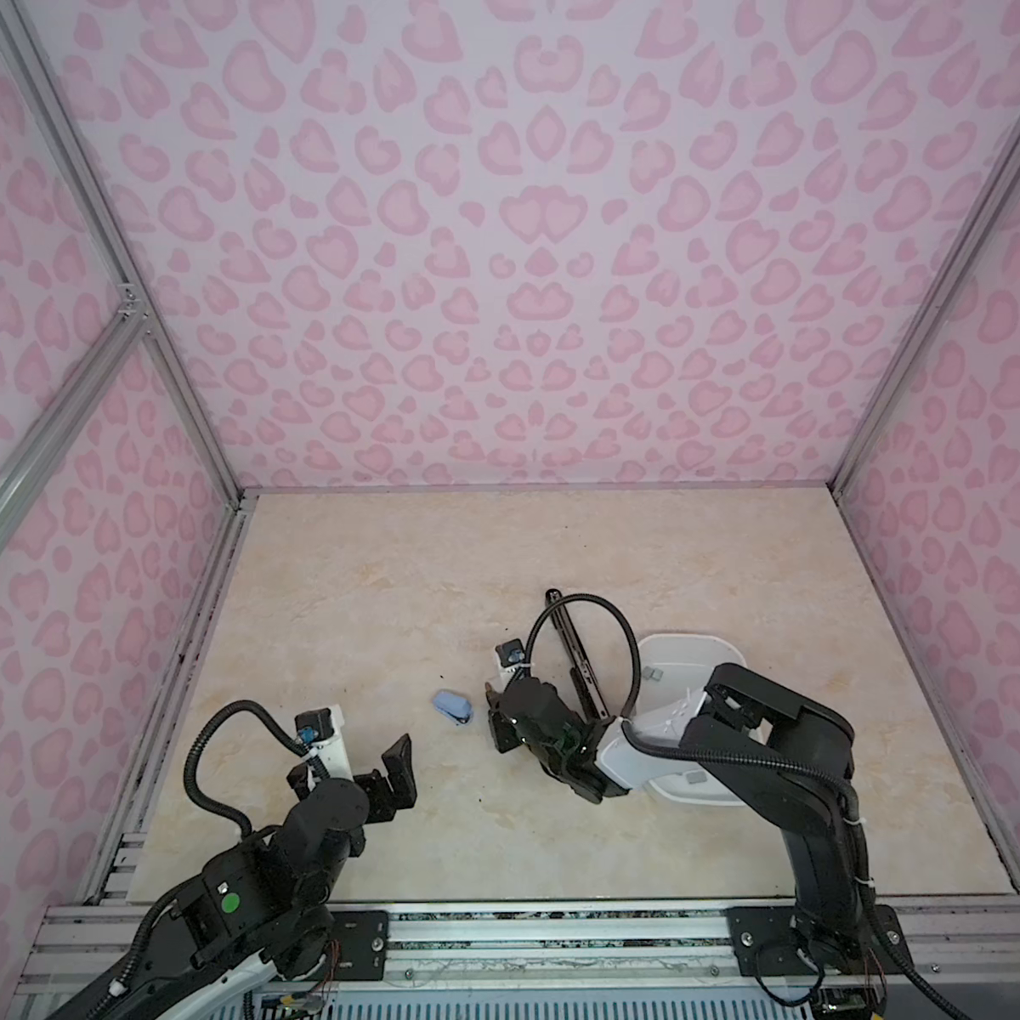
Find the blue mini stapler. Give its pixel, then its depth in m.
(458, 709), 0.915 m
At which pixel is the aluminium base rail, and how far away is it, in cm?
(1000, 947), 74.8 cm
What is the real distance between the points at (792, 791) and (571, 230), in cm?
76.9
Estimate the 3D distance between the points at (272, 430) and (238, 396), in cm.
8.6
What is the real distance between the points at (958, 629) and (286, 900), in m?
0.987
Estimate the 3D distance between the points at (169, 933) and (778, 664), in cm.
85.3
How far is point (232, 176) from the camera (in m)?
0.849
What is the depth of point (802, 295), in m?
0.976
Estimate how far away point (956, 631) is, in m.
0.971
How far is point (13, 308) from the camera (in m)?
0.738
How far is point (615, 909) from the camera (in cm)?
77.8
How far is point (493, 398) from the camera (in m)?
1.117
